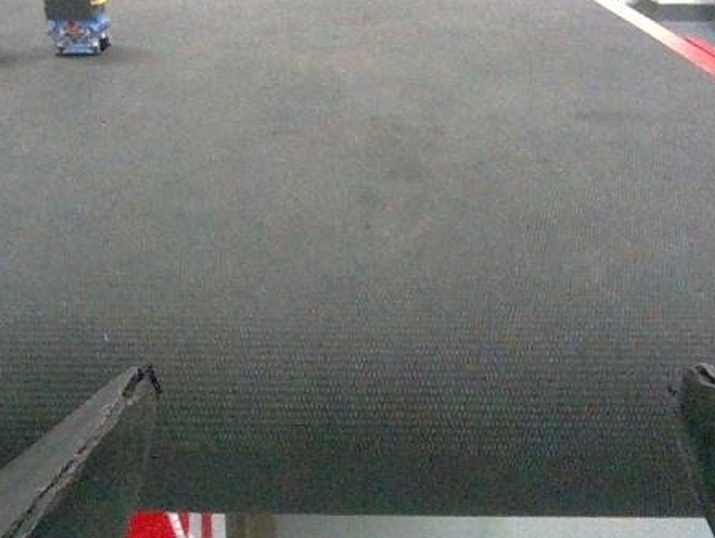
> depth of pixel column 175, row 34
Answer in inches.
20in
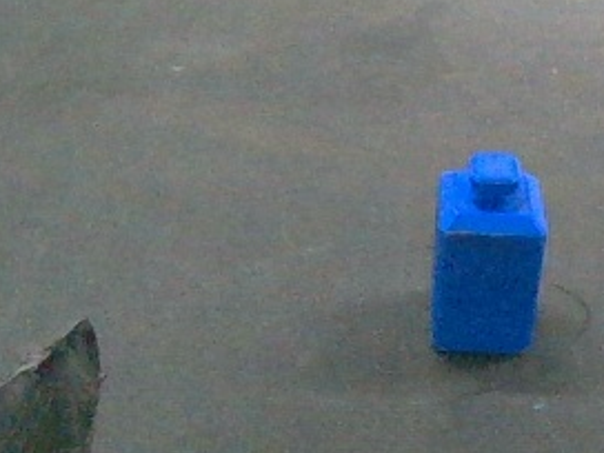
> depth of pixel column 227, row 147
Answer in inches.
23in
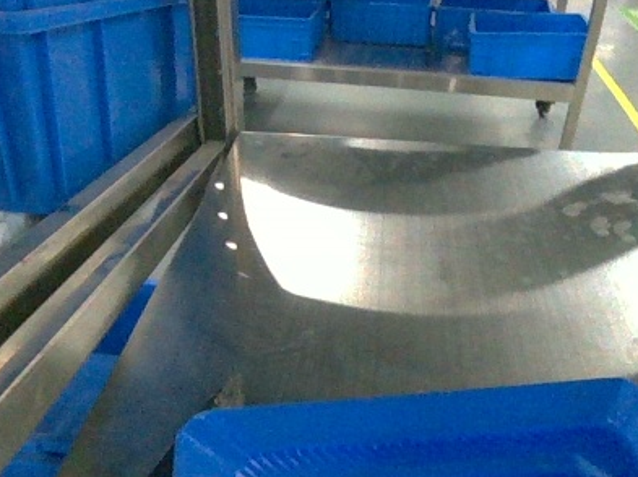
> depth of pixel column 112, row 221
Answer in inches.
24in
